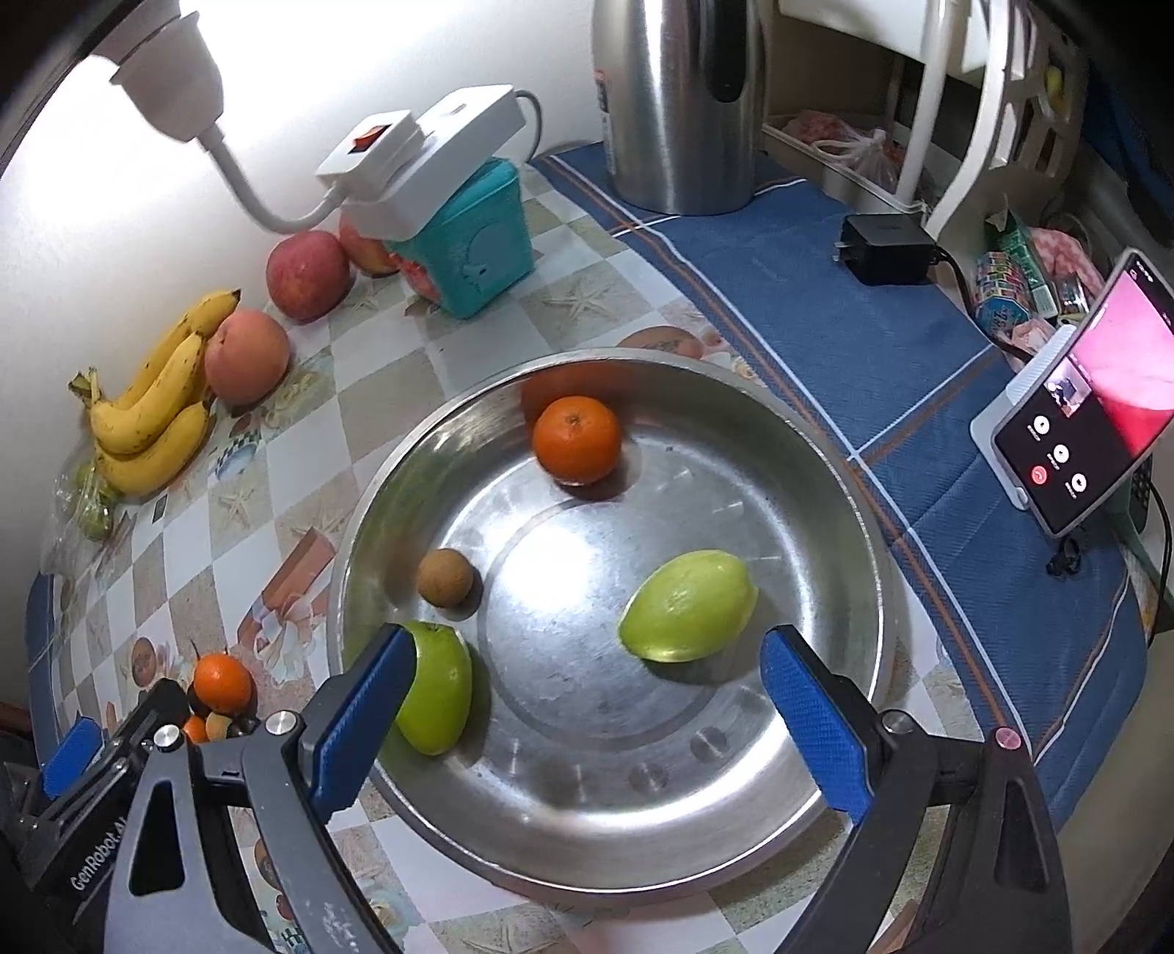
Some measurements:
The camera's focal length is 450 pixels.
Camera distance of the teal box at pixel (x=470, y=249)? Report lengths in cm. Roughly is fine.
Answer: 23 cm or so.
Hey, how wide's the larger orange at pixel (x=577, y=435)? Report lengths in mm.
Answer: 39 mm
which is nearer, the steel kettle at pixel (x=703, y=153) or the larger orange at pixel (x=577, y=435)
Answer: The larger orange is closer to the camera.
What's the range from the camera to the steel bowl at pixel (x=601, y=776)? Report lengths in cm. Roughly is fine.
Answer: Looks like 16 cm.
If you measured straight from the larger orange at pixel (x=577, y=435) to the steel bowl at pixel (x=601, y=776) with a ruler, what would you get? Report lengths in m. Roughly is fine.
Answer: That's roughly 0.15 m.
